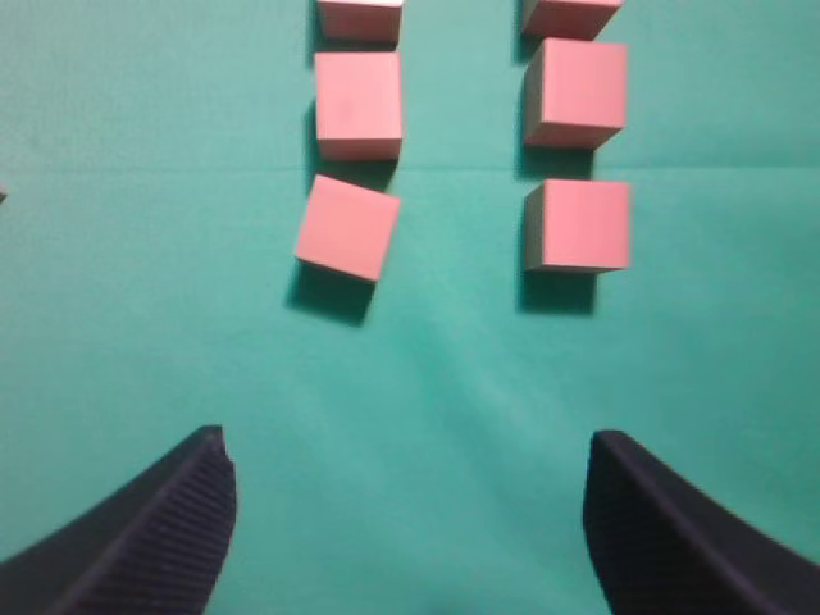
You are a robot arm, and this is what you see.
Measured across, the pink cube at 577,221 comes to 37 mm.
